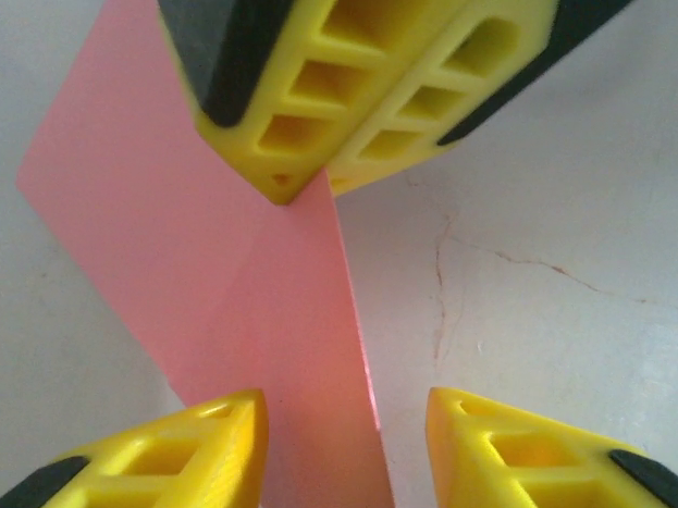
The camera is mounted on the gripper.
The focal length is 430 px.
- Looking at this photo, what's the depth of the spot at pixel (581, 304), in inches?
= 4.8
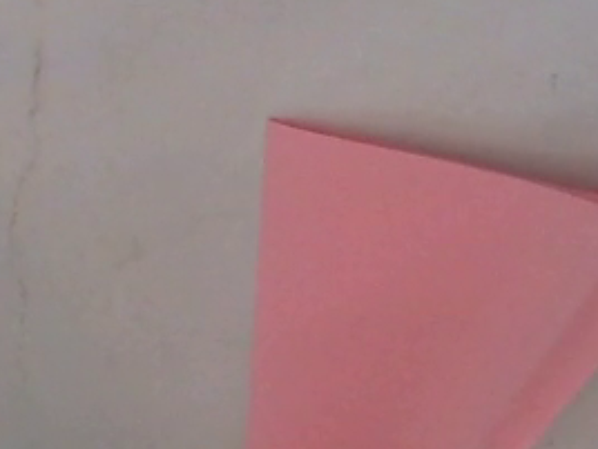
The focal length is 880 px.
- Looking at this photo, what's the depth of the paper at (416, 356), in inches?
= 6.6
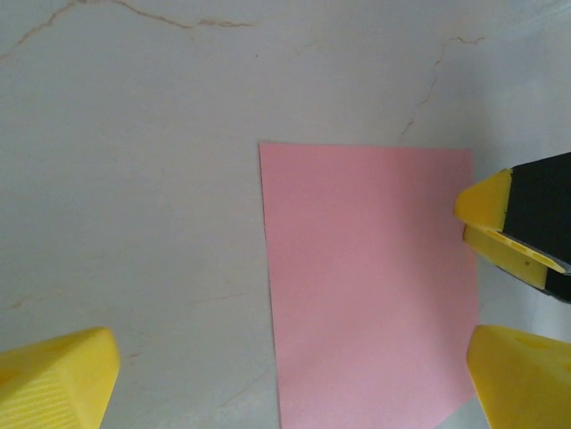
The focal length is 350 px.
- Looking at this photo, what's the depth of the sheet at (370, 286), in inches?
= 8.2
